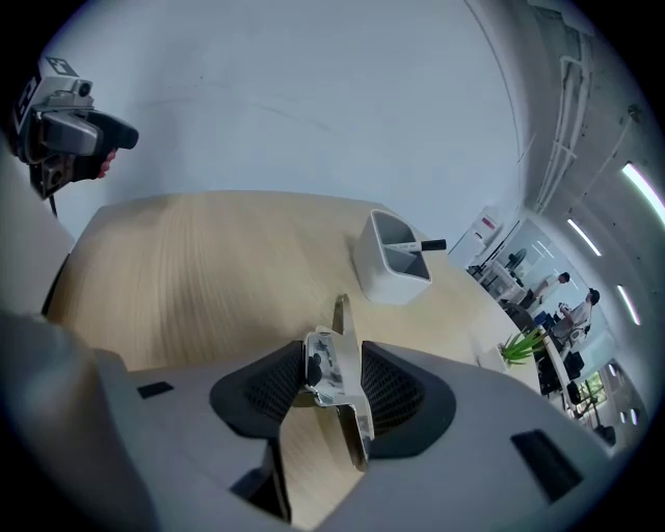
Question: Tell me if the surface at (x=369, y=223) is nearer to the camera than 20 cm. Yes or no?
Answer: No.

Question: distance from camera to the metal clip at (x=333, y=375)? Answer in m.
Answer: Roughly 0.095 m.

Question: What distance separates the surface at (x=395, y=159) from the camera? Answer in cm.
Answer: Roughly 66.4 cm.

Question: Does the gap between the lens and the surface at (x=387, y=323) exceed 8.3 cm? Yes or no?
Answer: Yes.

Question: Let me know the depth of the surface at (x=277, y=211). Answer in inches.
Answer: Roughly 13.0 in.

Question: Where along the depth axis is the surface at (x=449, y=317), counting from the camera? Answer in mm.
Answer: Roughly 268 mm.

